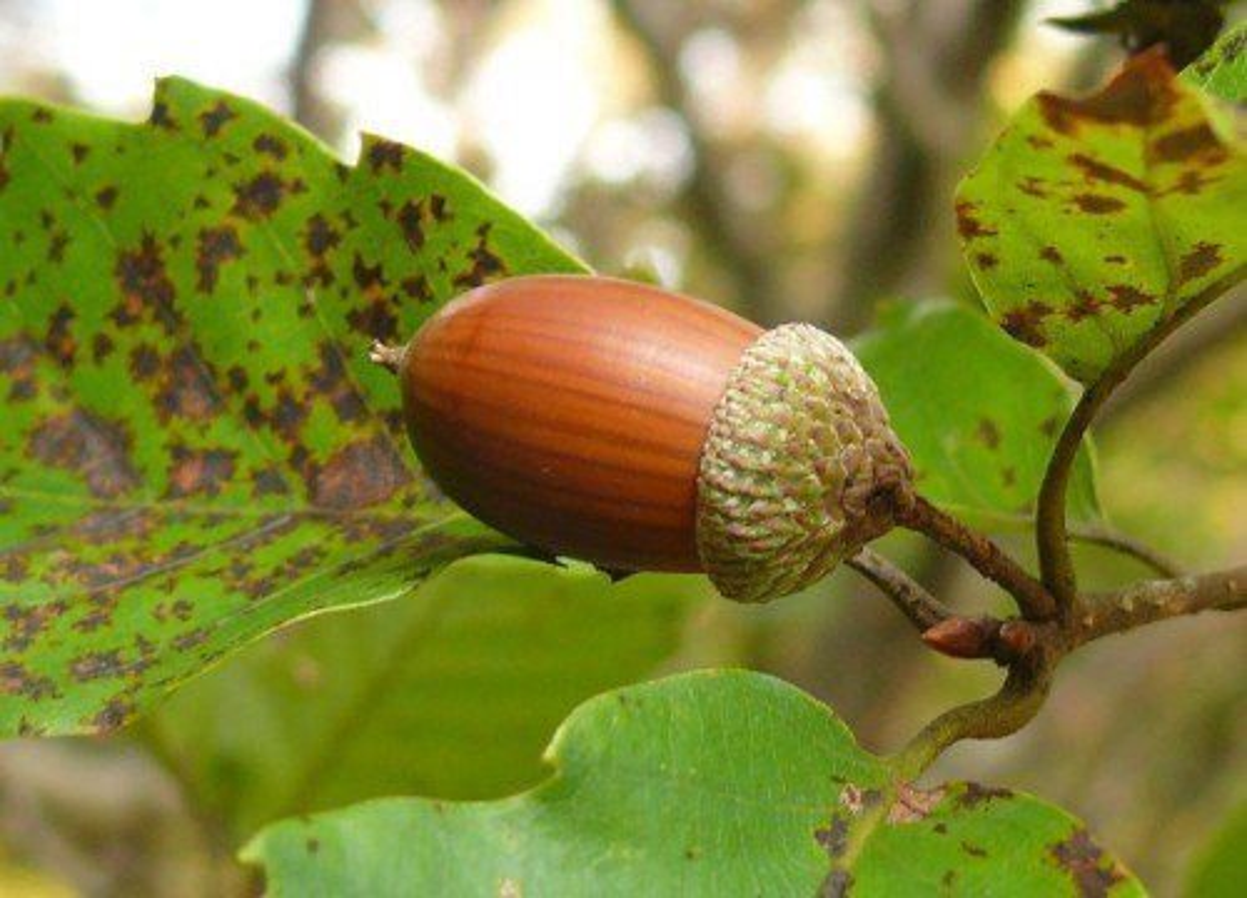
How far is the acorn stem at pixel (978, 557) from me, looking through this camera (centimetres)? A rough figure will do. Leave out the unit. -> 11
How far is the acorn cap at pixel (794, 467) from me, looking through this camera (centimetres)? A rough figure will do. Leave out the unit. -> 11
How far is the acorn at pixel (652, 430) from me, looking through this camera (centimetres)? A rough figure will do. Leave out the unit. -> 11
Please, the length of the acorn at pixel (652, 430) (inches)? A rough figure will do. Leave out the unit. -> 1
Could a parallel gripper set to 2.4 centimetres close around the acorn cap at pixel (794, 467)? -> yes
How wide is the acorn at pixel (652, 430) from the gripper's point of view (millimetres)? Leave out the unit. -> 13
